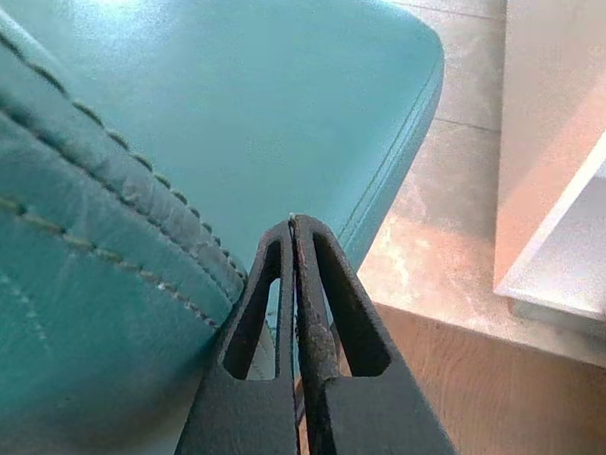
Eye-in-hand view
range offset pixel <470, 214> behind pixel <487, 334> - 0.211 metres.
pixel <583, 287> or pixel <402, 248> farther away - Pixel <402, 248>.
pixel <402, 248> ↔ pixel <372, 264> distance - 0.077 metres.
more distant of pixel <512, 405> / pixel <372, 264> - Pixel <372, 264>.
